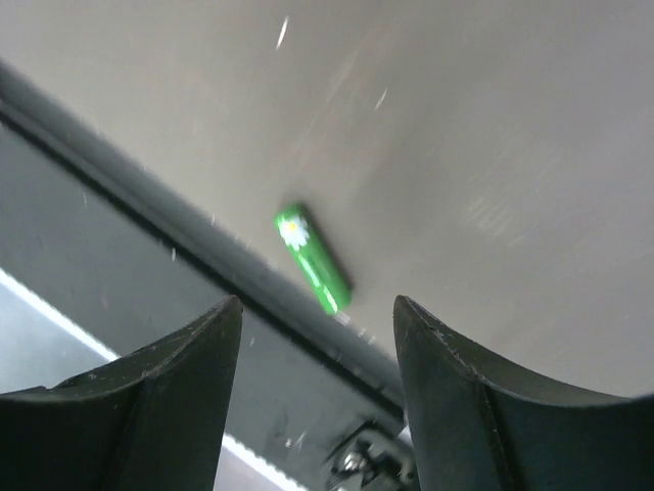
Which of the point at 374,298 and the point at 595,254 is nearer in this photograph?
the point at 595,254

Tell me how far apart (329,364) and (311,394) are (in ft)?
0.093

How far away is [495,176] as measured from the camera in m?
0.209

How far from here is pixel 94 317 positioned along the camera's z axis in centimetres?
31.2

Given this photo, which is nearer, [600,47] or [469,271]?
[600,47]

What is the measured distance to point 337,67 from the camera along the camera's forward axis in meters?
0.207

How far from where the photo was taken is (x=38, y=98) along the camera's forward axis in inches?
10.26

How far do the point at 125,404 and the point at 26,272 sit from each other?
327mm

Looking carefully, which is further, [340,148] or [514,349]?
[514,349]

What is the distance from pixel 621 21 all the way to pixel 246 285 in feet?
0.820

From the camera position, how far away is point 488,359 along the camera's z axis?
8.7 cm

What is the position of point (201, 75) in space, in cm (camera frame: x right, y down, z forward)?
(-7.1, -9.8, 22.6)

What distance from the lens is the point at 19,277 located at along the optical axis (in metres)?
0.316

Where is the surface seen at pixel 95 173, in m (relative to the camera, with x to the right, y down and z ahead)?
(-0.165, -0.054, 0.283)

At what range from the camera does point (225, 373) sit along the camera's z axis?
0.121 metres

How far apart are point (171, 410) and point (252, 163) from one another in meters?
0.181

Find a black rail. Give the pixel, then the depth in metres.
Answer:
[123, 256], 0.286 metres

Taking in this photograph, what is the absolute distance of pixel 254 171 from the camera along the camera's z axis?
240 mm
